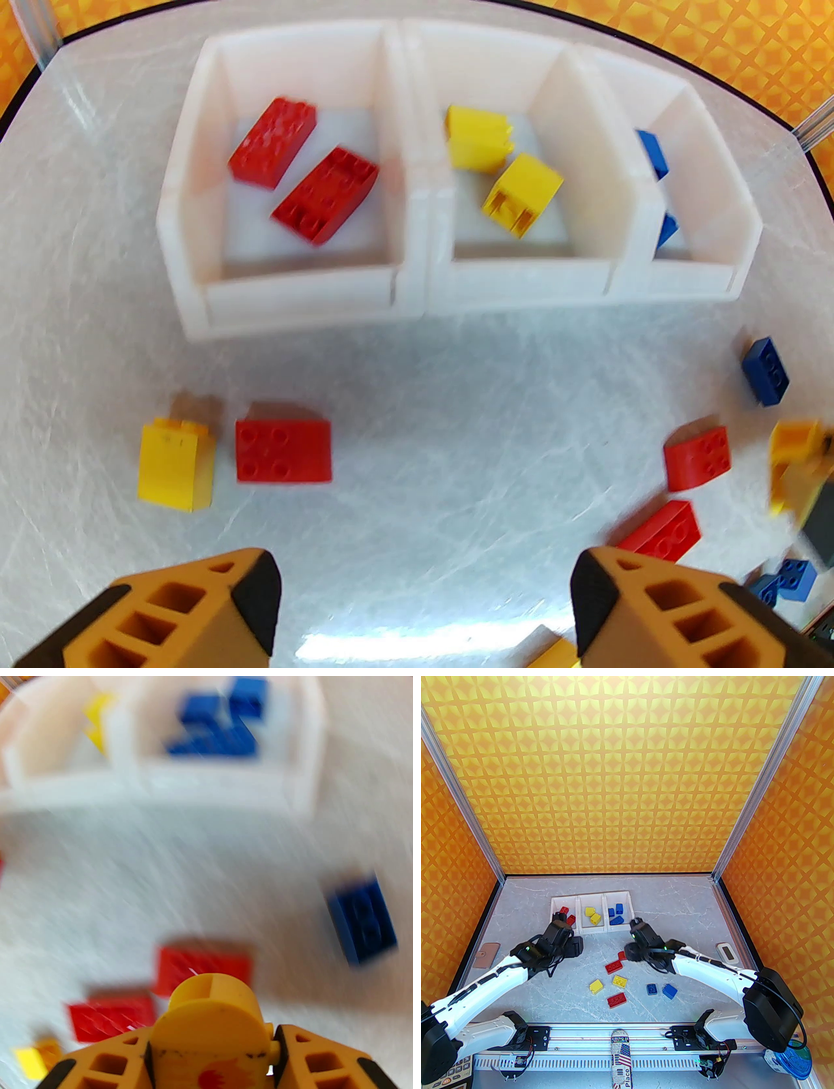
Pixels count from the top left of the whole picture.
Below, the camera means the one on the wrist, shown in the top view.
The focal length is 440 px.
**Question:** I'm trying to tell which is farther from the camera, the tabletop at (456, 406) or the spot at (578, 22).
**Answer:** The spot at (578, 22)

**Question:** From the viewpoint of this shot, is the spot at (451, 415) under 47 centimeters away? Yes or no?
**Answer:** Yes

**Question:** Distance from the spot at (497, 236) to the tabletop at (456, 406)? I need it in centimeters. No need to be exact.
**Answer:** About 11 centimeters

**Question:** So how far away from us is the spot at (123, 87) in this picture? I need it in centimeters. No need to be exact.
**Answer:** About 26 centimeters

